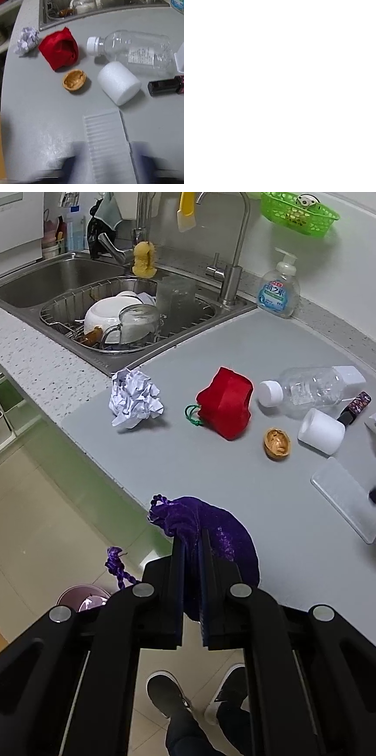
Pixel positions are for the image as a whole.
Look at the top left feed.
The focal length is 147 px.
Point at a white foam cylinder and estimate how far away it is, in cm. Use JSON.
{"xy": [118, 83], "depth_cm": 17.2}
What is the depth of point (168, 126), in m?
0.187
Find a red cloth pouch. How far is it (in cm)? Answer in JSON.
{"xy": [60, 48], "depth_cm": 20.6}
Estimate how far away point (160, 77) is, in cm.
22.2
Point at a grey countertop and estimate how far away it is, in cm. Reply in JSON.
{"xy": [49, 120], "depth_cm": 19.8}
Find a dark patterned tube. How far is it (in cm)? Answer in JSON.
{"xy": [183, 83], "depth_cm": 19.2}
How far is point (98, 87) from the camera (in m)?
0.218
